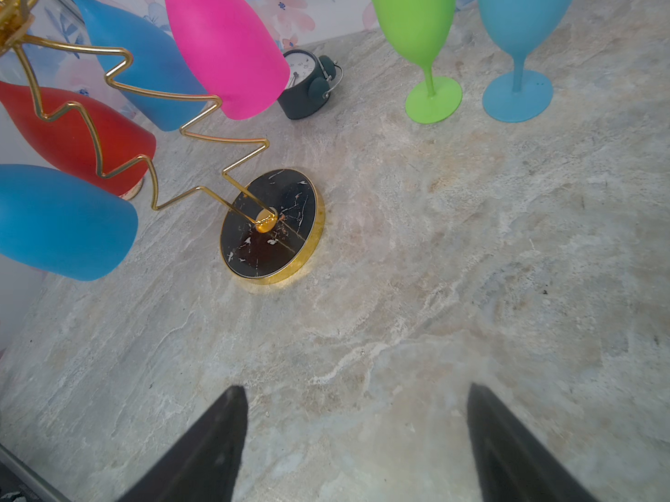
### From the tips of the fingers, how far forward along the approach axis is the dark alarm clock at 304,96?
43.4 cm

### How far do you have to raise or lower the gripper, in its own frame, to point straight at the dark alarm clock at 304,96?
Up 4.4 cm

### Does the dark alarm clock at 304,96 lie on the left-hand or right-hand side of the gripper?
Left

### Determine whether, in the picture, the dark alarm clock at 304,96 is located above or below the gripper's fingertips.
Above

